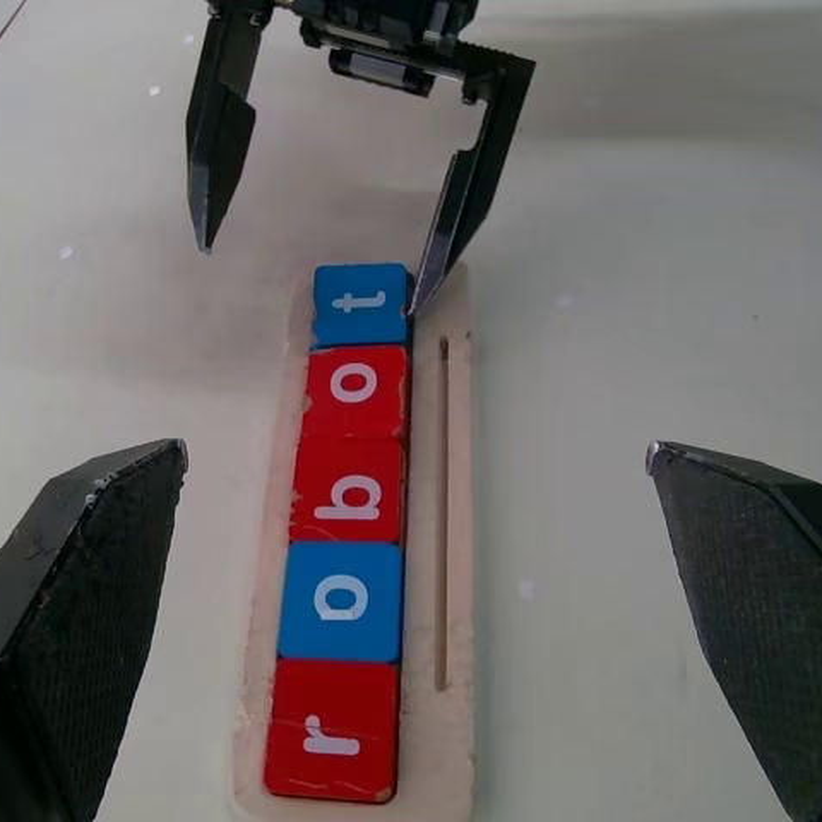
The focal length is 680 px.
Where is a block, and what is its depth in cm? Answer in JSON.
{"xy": [333, 732], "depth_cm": 16.3}
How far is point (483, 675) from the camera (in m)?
0.174
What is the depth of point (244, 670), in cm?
18.0
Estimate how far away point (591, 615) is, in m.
0.177
